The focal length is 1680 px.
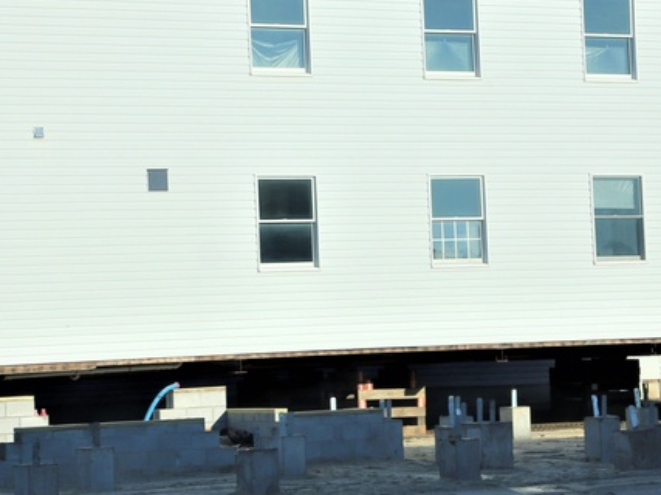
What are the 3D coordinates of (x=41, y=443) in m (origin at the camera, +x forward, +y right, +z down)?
(19.71, -3.34, 2.26)

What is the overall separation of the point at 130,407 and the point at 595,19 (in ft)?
30.7

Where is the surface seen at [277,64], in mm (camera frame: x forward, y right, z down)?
(24599, -771, -2688)

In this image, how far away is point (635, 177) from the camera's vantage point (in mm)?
26106

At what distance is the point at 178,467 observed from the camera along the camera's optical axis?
20.3m

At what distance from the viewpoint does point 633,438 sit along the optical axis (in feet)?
63.7

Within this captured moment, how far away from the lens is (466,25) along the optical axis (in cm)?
2545

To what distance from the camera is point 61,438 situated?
19797 mm

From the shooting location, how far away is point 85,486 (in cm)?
1883

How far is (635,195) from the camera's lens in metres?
26.1

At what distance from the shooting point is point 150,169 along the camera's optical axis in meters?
23.7

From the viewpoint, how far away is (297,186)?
24549 mm

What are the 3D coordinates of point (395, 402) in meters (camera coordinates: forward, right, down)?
(26.09, 1.01, 2.40)

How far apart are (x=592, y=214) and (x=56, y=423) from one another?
878 centimetres
